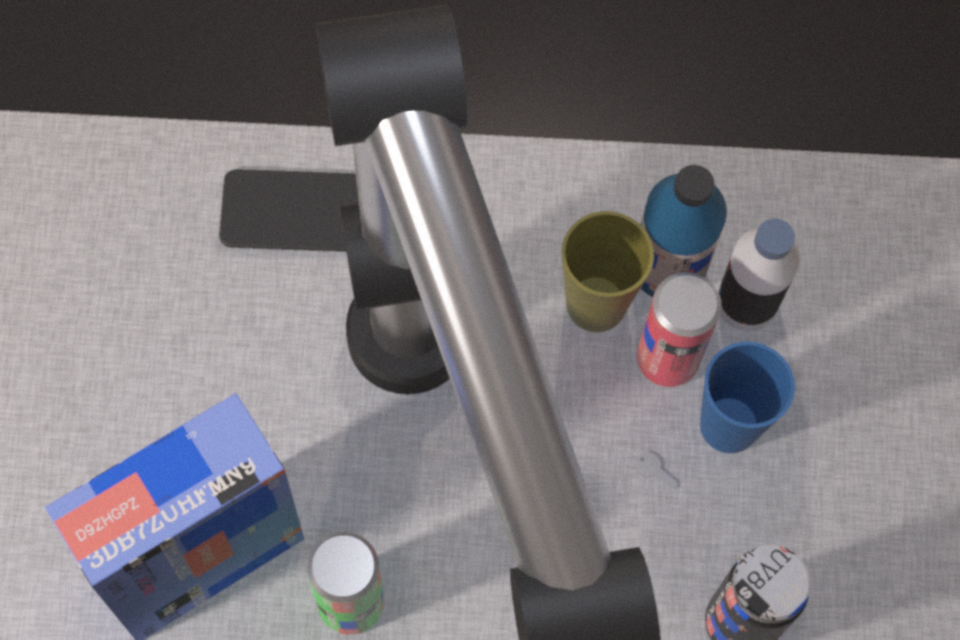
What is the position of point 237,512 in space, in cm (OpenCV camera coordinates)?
(-17.3, 13.7, 133.6)

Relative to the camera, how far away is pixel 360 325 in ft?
5.050

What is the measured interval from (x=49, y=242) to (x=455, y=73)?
57.0 cm

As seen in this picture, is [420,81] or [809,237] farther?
[809,237]

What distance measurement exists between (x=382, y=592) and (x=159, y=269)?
351mm

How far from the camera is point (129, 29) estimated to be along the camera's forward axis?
2461mm

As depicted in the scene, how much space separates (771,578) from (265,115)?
125.8 centimetres

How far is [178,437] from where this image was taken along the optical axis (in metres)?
1.318

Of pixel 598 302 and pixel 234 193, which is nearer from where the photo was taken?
pixel 598 302

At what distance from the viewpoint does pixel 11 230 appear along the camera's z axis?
5.248 ft

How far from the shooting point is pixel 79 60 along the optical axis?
2.444 metres

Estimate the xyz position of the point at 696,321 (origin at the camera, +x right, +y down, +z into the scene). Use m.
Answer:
(0.167, 0.001, 1.441)

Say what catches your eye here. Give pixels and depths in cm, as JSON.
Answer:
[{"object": "can", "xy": [346, 582], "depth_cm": 136.5}, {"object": "cup", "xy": [604, 267], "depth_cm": 157.3}]

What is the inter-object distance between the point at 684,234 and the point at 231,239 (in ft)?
1.286

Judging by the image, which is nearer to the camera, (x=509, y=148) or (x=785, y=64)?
(x=509, y=148)

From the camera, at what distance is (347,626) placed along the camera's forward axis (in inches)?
57.01

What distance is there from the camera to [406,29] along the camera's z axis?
3.806 ft

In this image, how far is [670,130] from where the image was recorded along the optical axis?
242.7 centimetres
